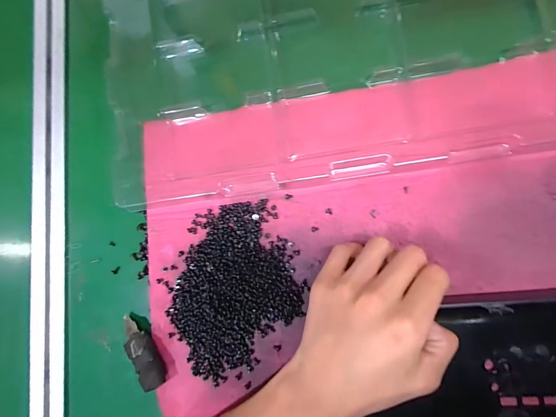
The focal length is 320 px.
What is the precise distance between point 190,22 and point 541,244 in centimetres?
38.3

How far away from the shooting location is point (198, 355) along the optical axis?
0.299 m

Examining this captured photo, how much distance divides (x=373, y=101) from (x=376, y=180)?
0.246 ft

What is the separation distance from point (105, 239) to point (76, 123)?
0.439 feet

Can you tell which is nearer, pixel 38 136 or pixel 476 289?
pixel 476 289

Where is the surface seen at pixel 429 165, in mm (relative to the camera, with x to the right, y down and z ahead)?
(132, -38, 281)

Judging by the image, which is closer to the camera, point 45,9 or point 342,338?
point 342,338

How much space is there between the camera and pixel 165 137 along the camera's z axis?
325 millimetres

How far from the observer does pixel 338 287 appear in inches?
8.68

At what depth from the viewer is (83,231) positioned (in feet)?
1.101

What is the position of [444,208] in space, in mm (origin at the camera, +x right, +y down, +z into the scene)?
(146, 0, 281)

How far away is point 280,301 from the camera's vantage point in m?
0.288

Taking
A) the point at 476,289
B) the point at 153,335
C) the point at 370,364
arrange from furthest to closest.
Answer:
the point at 153,335 > the point at 476,289 > the point at 370,364

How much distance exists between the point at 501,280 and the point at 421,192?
97 mm

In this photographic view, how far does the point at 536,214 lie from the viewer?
272 mm

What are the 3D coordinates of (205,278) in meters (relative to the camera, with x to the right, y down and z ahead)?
(-0.067, 0.064, 0.294)

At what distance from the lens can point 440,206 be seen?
281 millimetres

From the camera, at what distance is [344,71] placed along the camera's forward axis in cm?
31.1

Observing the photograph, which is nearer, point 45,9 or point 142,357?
point 142,357

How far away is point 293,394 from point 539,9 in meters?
0.370

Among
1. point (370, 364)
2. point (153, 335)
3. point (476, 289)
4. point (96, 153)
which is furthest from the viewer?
point (96, 153)

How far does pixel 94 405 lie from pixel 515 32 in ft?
1.731

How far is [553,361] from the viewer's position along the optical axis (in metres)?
0.263
